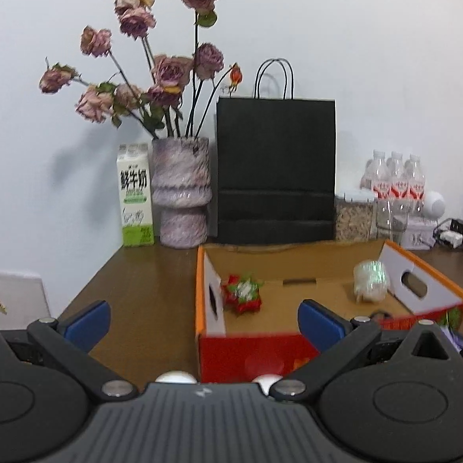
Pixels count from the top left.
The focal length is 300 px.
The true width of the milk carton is 7.1 centimeters.
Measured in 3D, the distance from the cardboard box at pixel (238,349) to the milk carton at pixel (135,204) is 48.4 centimeters.
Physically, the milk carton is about 23.6 centimeters in length.
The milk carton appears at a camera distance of 66.0 centimeters.
